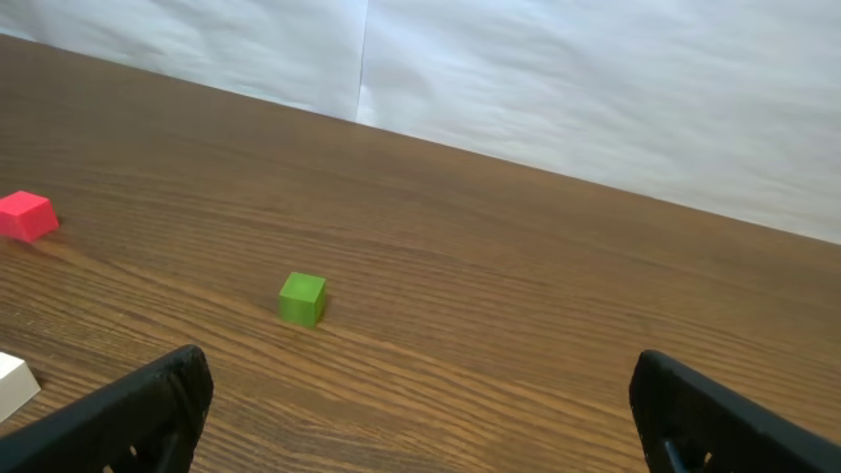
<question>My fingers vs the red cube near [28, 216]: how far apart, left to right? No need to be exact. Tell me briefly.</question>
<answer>Close to 306 mm left.</answer>
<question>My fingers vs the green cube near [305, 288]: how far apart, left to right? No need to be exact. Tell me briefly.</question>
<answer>Close to 86 mm left.</answer>
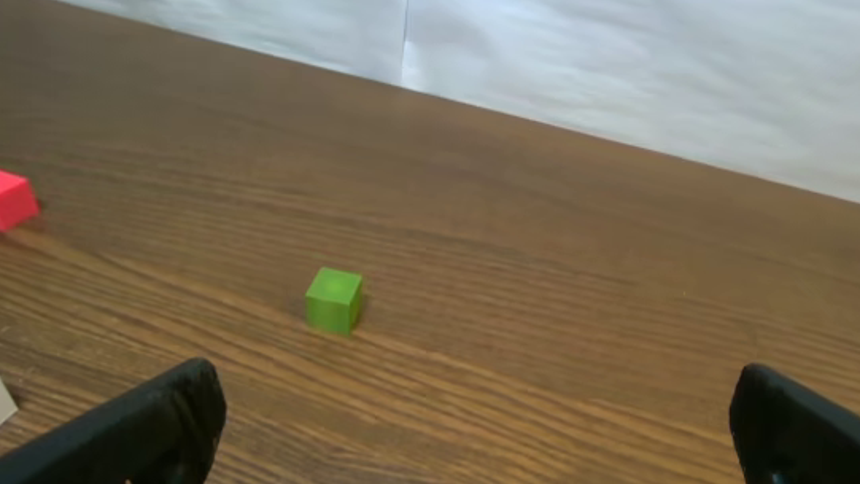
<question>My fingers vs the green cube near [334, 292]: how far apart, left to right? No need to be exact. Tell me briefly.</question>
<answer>Close to 87 mm left.</answer>
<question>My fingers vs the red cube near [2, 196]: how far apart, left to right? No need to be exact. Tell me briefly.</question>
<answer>Close to 305 mm left.</answer>
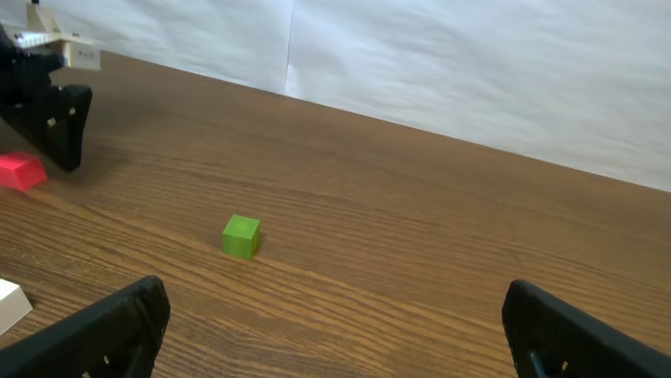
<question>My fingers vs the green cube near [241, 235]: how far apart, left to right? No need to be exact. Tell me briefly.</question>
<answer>Close to 86 mm left.</answer>
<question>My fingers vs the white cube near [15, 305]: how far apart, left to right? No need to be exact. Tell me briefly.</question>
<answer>Close to 214 mm left.</answer>
